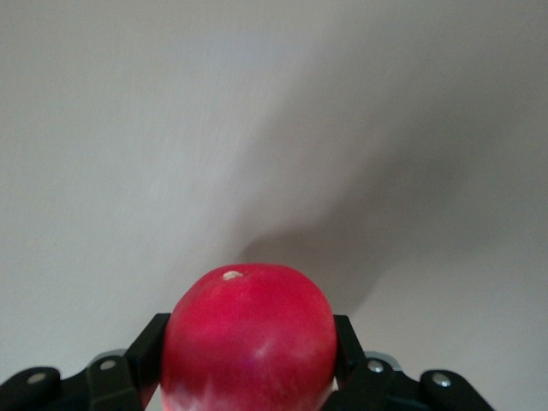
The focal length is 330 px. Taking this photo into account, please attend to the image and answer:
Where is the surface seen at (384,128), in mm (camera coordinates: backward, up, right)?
(-185, 44, 61)

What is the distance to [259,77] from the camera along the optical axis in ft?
0.61

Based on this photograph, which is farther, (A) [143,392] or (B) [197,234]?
(B) [197,234]

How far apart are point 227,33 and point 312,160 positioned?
0.09 m

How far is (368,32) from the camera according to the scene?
0.18 meters

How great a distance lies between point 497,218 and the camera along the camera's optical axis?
0.616 ft

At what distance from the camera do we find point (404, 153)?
0.610 ft

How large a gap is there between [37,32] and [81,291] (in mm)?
162

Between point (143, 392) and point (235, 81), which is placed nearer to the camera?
point (143, 392)

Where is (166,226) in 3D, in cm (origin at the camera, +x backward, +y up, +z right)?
(-20.8, -1.2, -6.9)

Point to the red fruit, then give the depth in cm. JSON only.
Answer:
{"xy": [249, 335], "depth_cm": 11.7}

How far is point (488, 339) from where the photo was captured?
202 millimetres

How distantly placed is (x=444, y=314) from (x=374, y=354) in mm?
109

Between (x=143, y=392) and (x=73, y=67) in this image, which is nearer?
(x=143, y=392)

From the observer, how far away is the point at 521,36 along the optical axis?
0.17 m

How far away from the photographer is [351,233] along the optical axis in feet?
0.65

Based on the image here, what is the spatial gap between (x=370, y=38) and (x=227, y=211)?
0.412 ft

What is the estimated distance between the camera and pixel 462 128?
0.18m
